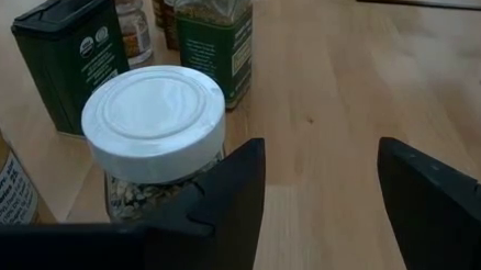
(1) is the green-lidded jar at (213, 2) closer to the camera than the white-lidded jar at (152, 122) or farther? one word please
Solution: farther
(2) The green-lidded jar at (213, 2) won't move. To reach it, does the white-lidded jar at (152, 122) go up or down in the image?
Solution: up
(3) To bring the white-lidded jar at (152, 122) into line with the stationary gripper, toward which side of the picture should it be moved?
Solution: right
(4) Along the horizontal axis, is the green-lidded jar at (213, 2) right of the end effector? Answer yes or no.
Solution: No
